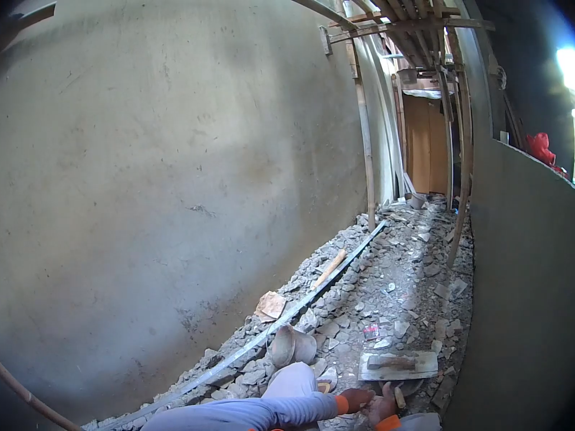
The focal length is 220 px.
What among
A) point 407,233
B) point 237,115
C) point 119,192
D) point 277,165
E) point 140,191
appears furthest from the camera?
point 407,233

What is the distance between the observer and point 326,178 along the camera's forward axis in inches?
65.47

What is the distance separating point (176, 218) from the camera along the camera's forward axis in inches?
33.05

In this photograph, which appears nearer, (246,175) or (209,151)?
(209,151)

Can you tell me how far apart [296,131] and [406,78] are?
1.89 meters

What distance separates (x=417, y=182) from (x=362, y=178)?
2359 mm

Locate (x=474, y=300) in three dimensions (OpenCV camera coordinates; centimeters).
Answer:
(139.4, 61.5, 110.1)

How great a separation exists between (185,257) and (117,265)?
320 millimetres

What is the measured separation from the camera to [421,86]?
281.8 centimetres

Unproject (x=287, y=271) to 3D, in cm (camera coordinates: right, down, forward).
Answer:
(0.1, 37.7, 146.6)

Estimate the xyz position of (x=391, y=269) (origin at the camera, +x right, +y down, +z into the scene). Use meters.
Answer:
(0.795, 0.409, 1.525)

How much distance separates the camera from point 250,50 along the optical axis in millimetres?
953

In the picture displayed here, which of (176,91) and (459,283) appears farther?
(459,283)

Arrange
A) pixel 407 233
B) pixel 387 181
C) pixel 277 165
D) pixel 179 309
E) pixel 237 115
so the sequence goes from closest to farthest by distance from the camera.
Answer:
pixel 179 309
pixel 237 115
pixel 277 165
pixel 407 233
pixel 387 181

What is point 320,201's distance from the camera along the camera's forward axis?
1.65 metres

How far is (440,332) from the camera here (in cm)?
98.3

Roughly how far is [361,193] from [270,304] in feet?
4.68

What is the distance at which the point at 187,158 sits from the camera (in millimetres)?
842

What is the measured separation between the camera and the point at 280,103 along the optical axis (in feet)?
3.91

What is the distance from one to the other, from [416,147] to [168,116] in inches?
155.62

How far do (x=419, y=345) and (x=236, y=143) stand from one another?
4.955 ft

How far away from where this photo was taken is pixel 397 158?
294.3 cm
